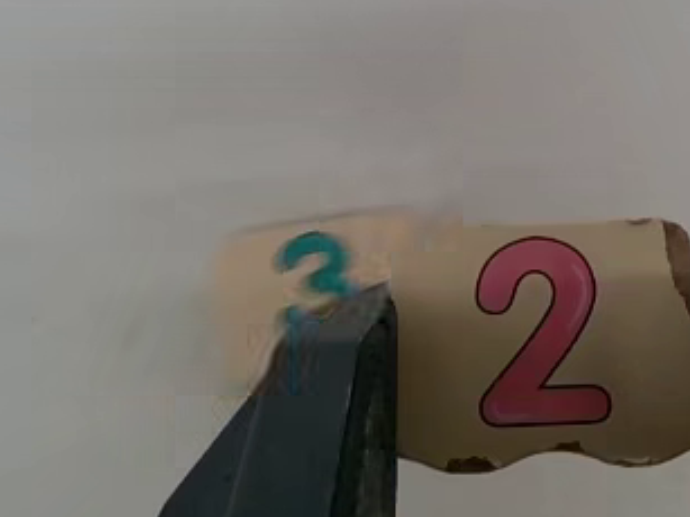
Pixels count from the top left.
- Tell me the distance from the viewpoint to pixel <306, 423>. Answer in m. Return JSON.
- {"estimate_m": 0.070}
- Pixel <358, 234> or pixel <279, 446>, farther from camera? Return JSON.
- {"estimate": "pixel <358, 234>"}
- How far away from the viewer does pixel <216, 450> sit (m)? Return JSON.
- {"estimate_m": 0.071}
- camera to pixel <333, 268> distance pls
Answer in m. Return JSON.
- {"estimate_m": 0.157}
